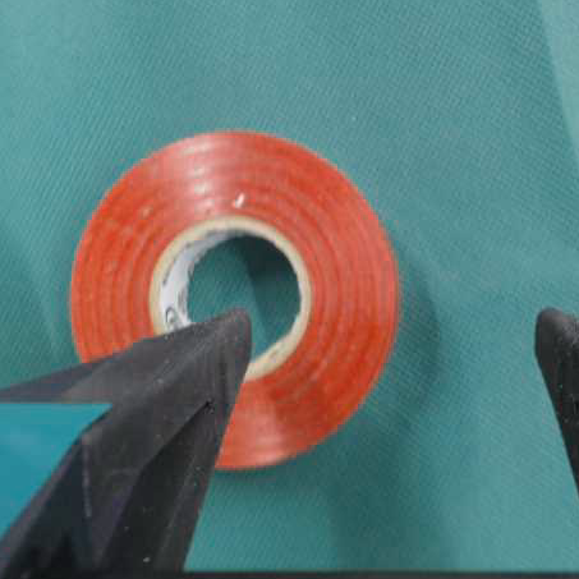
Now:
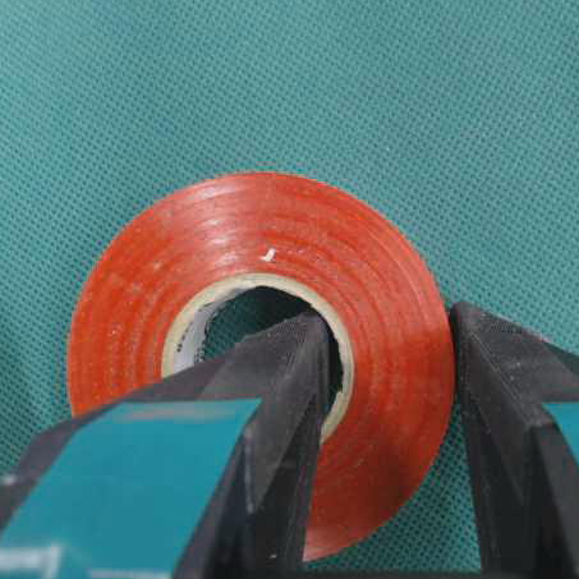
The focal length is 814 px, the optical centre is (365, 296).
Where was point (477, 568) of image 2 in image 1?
[427, 480]
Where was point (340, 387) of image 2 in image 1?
[299, 312]
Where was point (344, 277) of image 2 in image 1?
[306, 218]
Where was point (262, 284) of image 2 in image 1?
[234, 225]
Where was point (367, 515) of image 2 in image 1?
[325, 421]
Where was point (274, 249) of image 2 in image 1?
[243, 196]
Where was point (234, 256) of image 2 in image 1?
[210, 202]
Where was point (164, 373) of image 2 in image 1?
[155, 302]
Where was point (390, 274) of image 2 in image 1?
[344, 214]
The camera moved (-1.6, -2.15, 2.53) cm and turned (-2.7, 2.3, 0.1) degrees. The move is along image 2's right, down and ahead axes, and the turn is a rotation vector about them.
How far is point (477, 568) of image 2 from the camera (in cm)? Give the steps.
In image 1: (427, 480)
Lens distortion: small
Corrected for the turn = (427, 480) rotated by (2.7, -2.3, -0.1) degrees = (394, 440)
Disparity in y = 440 - 568 = -128 px
Pixels from centre = 440 - 296 = 144 px
Depth = (focal length · move down - pixels from centre · move ahead) / disparity = (814 · (-2.15) - 144 · 2.53) / (-128) = (-1750.1 - 364.32) / (-128) = -2114.42 / (-128) = 16.5 cm
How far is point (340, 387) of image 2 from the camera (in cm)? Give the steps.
In image 1: (299, 312)
Lens distortion: small
Corrected for the turn = (299, 312) rotated by (2.7, -2.3, -0.1) degrees = (266, 274)
Disparity in y = 274 - 387 = -113 px
Pixels from centre = 274 - 296 = -22 px
Depth = (focal length · move down - pixels from centre · move ahead) / disparity = (814 · (-2.15) - (-22) · 2.53) / (-113) = (-1750.1 - (-55.66)) / (-113) = -1694.44 / (-113) = 15.0 cm
